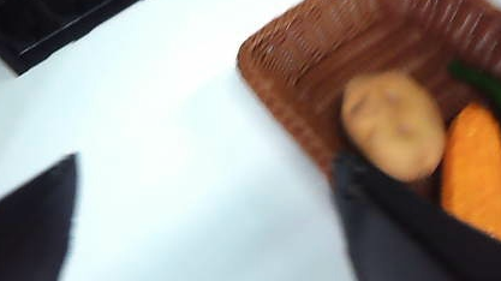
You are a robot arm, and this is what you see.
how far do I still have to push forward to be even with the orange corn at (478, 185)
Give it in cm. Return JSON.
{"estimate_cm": 20.6}

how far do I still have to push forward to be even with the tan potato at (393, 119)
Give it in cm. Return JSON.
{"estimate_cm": 24.6}

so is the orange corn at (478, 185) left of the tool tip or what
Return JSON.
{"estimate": false}

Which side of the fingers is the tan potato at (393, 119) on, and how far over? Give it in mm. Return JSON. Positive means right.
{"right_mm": 137}

